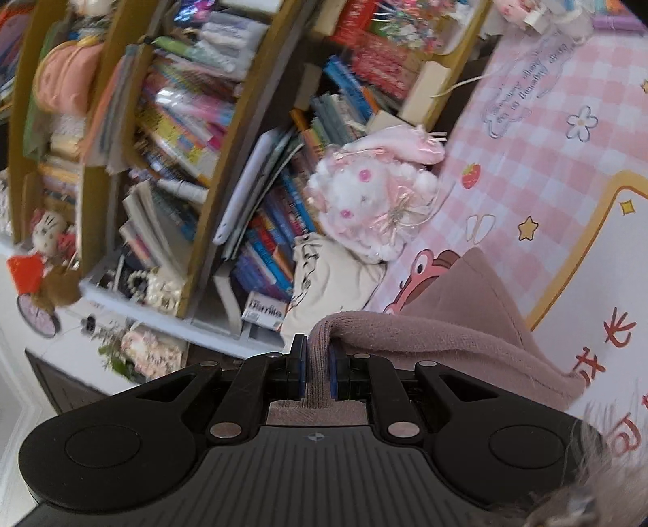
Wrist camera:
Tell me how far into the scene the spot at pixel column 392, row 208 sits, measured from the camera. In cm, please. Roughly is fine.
41 cm
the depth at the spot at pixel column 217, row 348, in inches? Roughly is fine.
27 in
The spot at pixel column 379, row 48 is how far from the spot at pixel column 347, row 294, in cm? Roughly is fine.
44 cm
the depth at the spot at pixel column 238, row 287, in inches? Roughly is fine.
28 in
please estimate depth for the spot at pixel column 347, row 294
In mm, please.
537 mm
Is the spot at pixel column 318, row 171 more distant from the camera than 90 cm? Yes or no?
No
